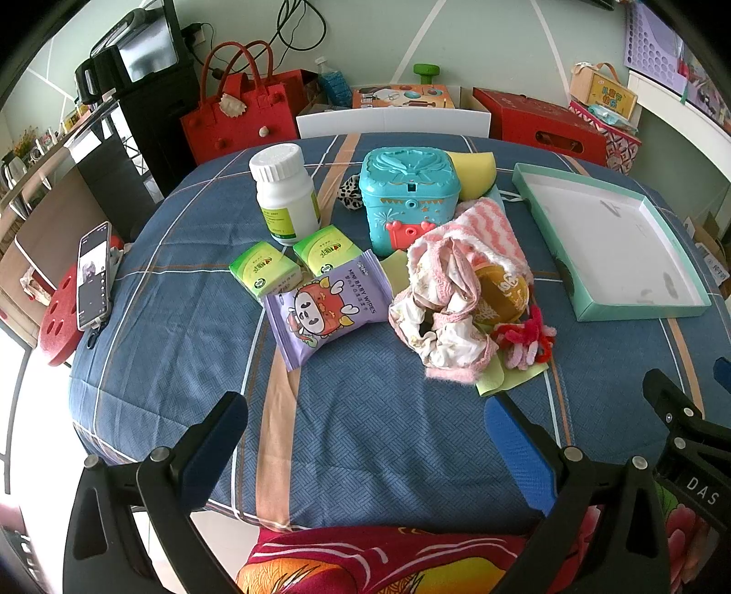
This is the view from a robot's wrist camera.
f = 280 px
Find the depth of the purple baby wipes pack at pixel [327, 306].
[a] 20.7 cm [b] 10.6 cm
a
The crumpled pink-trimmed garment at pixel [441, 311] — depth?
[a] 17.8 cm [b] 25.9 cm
a
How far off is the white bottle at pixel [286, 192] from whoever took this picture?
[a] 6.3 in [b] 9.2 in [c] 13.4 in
b
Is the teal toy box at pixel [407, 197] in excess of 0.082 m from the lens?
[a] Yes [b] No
a
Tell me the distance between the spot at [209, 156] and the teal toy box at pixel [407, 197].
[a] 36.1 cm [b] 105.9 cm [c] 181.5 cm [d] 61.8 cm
d
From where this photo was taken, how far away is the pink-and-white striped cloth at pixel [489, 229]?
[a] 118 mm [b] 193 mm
b
